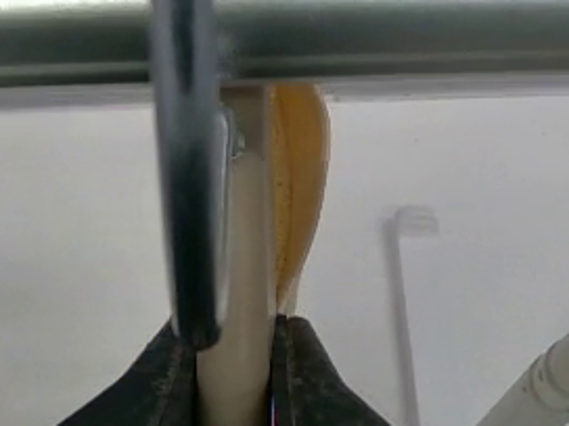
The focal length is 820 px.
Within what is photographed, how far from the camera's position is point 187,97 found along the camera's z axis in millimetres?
89

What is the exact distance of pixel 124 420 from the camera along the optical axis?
9.4cm

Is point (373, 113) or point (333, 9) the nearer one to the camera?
point (333, 9)

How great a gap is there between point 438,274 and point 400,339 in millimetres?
52

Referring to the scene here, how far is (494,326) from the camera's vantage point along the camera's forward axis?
555 millimetres

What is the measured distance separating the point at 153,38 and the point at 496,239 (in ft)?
1.723

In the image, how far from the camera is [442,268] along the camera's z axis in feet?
1.866

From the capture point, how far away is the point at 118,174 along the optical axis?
59.5 centimetres

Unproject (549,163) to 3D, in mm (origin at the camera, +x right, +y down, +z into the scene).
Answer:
(198, -36, 615)

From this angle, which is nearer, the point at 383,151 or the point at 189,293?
the point at 189,293

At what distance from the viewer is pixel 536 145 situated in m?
0.621

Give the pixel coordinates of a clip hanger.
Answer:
(235, 353)

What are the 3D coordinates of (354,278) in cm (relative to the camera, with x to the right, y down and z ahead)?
(4.8, 4.6, 56.6)

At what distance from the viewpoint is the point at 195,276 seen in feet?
0.316

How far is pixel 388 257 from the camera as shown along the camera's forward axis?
1.878 ft

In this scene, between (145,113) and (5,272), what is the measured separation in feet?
0.517

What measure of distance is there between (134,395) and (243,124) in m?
0.038
